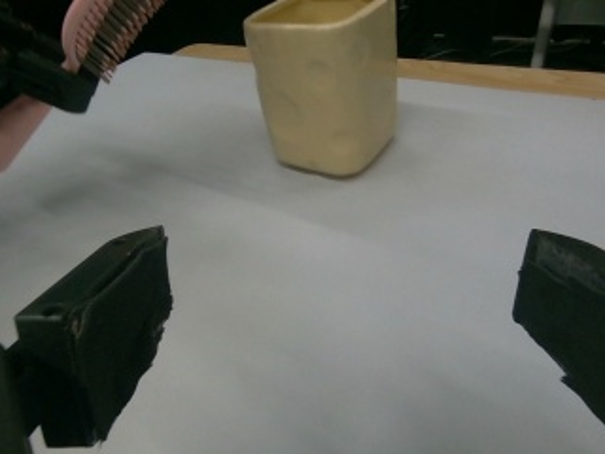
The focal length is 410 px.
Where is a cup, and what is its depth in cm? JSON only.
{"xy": [322, 42], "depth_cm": 23.8}
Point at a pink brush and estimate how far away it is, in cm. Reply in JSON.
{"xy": [104, 23], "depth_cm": 21.4}
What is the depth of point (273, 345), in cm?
21.2
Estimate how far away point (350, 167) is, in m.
0.294
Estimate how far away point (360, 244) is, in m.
0.255
